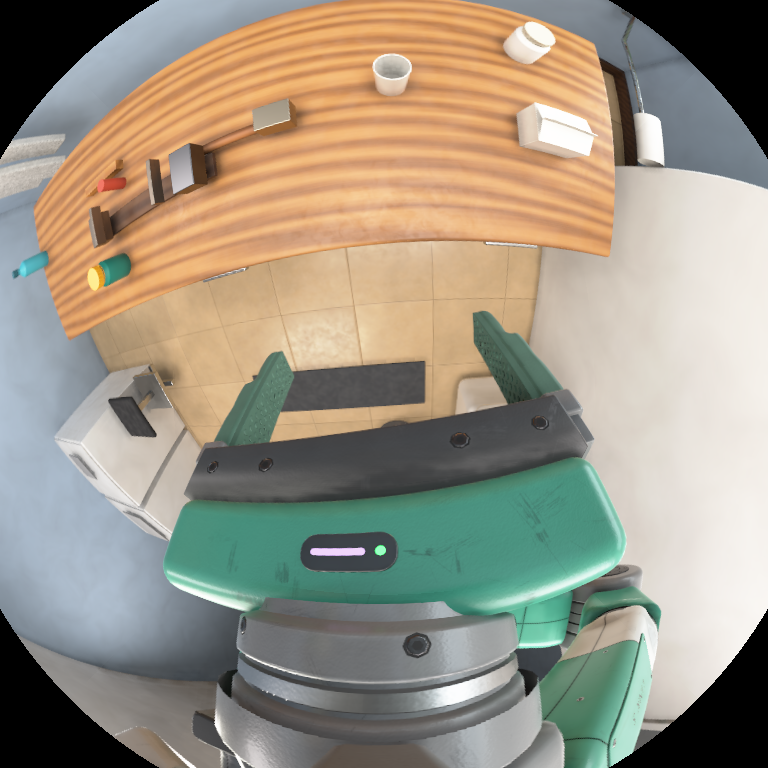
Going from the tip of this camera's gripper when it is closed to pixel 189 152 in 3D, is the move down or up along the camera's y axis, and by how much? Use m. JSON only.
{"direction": "up", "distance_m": 0.428}

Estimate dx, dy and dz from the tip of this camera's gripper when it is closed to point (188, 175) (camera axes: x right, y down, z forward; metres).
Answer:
(-0.379, -0.386, 0.159)

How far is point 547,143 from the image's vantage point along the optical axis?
295mm

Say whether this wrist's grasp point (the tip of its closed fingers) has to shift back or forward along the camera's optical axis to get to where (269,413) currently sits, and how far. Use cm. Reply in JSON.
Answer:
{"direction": "back", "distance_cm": 2.6}

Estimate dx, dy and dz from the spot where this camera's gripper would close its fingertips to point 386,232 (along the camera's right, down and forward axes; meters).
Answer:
(0.009, -0.293, 0.347)

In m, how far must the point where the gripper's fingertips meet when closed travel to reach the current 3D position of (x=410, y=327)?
1.454

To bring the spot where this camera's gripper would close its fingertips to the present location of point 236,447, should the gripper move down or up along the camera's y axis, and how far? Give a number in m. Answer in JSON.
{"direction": "down", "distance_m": 0.042}

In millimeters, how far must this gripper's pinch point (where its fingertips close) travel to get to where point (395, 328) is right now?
1450

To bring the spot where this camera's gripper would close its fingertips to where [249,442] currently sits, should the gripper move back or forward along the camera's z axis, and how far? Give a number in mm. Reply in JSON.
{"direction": "back", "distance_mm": 47}

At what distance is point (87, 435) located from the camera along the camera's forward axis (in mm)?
966

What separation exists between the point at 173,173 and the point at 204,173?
7.0 cm

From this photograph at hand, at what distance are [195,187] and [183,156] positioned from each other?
80mm

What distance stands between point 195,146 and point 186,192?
0.105 m

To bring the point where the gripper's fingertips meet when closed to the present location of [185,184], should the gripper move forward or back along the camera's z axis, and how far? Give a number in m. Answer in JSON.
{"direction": "forward", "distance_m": 0.169}

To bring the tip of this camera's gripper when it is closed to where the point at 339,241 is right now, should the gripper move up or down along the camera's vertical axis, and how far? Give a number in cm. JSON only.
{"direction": "up", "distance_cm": 27.9}

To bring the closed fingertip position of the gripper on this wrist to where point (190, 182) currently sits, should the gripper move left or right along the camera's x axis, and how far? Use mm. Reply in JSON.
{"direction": "left", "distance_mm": 375}

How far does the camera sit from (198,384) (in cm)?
179.9

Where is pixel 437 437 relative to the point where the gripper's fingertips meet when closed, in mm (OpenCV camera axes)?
(17, 35, -89)

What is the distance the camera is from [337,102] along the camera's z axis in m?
0.317

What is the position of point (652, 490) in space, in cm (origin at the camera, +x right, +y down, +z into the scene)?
(97.1, 38.5, 56.3)
